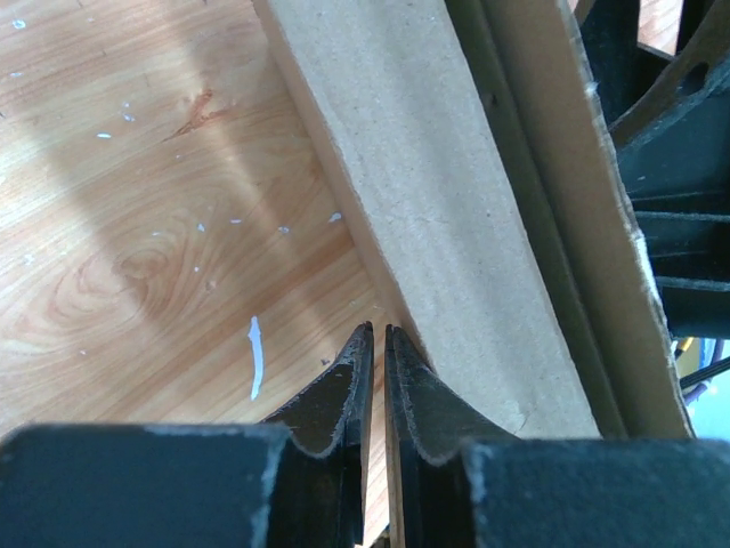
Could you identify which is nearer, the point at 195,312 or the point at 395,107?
the point at 395,107

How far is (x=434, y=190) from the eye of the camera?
0.124 meters

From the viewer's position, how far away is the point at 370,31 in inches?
4.52

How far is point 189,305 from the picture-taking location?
0.191 metres

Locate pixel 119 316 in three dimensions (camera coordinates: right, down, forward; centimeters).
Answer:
(-8.7, 1.5, 17.8)

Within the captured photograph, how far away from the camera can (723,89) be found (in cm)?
11.9

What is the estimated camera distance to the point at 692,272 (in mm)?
151

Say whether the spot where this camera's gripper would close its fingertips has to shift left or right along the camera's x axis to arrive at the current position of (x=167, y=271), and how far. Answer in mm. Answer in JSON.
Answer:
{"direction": "left", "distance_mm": 78}

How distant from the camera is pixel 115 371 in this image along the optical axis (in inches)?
6.96

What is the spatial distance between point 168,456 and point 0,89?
179 mm

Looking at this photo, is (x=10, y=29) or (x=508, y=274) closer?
(x=508, y=274)

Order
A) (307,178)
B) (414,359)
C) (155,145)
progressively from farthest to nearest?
(307,178) > (155,145) > (414,359)

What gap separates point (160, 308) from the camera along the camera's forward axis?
0.608ft

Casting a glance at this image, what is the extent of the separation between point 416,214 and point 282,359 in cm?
11.2

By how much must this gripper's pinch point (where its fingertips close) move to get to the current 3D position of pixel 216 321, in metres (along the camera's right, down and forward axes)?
(-0.063, 0.000, 0.047)

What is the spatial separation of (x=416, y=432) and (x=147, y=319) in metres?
0.140

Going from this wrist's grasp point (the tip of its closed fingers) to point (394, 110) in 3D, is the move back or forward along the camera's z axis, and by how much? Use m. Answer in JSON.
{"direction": "back", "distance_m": 0.030}

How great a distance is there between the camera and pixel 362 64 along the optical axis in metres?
0.115

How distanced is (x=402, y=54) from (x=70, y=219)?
126mm

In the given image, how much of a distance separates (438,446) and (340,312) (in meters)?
0.162

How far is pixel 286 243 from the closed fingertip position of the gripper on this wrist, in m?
0.081

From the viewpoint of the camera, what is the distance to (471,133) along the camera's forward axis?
0.124m

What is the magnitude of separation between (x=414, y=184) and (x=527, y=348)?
54 millimetres

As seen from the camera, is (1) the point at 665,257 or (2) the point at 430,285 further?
(1) the point at 665,257

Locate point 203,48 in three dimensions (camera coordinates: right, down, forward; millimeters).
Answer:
(-63, -89, 196)

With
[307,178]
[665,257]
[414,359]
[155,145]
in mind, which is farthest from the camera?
[307,178]

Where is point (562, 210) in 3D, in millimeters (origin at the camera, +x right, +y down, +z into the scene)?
(57, -18, 140)
